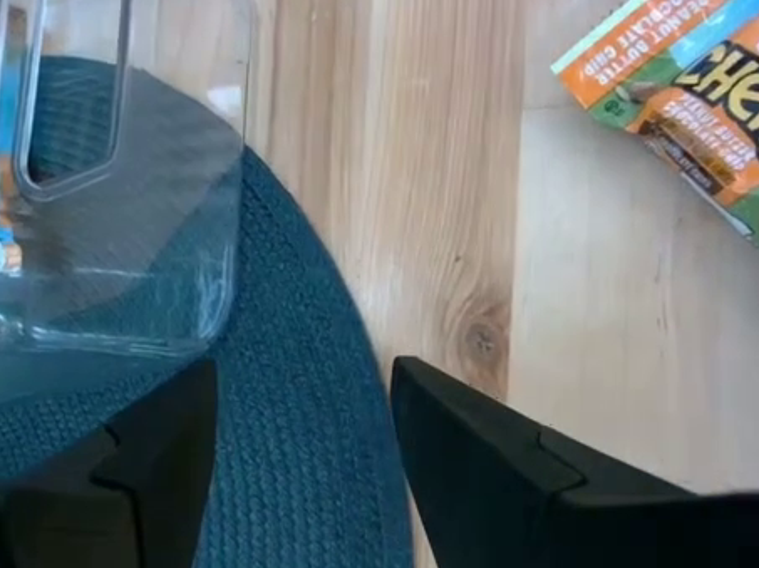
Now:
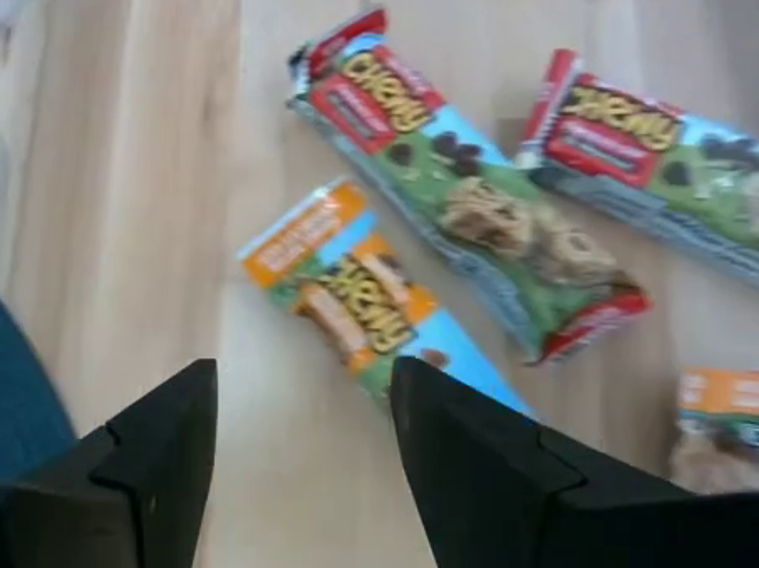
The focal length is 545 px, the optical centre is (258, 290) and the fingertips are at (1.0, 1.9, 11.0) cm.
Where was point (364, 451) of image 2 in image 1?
[731, 306]
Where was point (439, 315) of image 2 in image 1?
out of view
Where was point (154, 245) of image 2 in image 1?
[432, 77]
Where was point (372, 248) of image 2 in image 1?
out of view
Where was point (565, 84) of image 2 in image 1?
out of view
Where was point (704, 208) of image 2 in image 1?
out of view
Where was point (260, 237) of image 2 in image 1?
[584, 39]
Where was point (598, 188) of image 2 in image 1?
out of view
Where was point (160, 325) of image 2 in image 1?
[441, 168]
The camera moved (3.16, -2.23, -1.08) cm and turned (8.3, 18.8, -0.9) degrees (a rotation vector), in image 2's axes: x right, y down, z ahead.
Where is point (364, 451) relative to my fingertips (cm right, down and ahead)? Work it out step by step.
In image 1: (731, 306)
Lens distortion: small
Without the rotation = (731, 306) rotated by (-8.3, -18.8, 0.9) degrees = (483, 381)
Disparity in x = 483 - 364 = 119 px
Pixels from centre = 483 - 258 = 225 px
Depth = (focal length * move right - pixels from centre * move ahead) / disparity = (545 * 3.16 - 225 * (-1.08)) / 119 = (1722.2 - (-243)) / 119 = 1965.2 / 119 = 16.5 cm
Right of the camera = (x - centre x) * depth / focal length = (364 - 258) * 16.5 / 545 = 3.2 cm
Down from the camera = (y - centre y) * depth / focal length = (451 - 290) * 16.5 / 545 = 4.9 cm
Offset = (right, down, depth) - fingertips = (3.2, 4.9, 16.5) - (1.0, 1.9, 11.0) = (2.2, 3.0, 5.5) cm
Between the fingers? no
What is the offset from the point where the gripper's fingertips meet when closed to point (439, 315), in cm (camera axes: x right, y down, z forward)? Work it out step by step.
In image 1: out of view, so can't triangulate
Depth ~ 15.1 cm
Right of the camera = (x - centre x) * depth / focal length = (439 - 258) * 15.1 / 545 = 5.0 cm
Down from the camera = (y - centre y) * depth / focal length = (315 - 290) * 15.1 / 545 = 0.7 cm
Offset = (right, down, depth) - fingertips = (5.0, 0.7, 15.1) - (1.0, 1.9, 11.0) = (4.0, -1.2, 4.1) cm
Between the fingers? no
